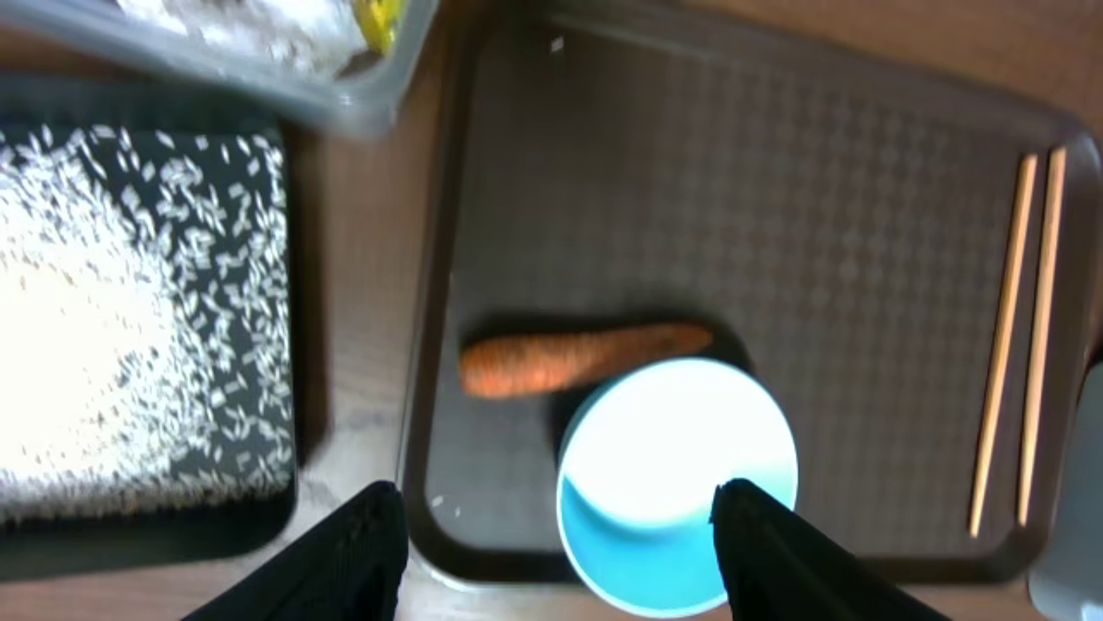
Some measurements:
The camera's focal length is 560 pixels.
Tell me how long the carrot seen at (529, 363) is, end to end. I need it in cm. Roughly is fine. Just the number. 13
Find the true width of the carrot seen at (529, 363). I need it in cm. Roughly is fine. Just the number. 2
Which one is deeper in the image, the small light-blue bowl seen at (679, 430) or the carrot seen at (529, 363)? small light-blue bowl
